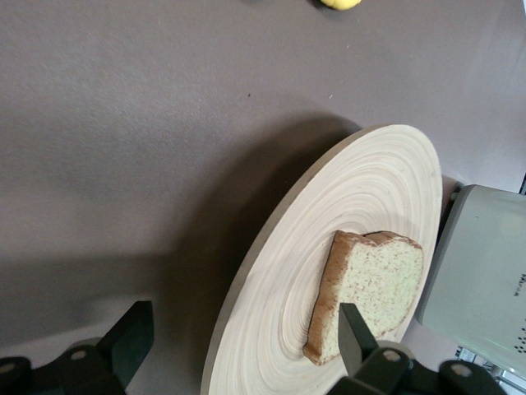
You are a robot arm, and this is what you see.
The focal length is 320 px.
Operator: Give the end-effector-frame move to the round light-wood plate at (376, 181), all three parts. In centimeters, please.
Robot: The end effector reaches the round light-wood plate at (376, 181) with its fingertips after moving 9.9 centimeters to the right, 7.0 centimeters up and 9.6 centimeters forward.
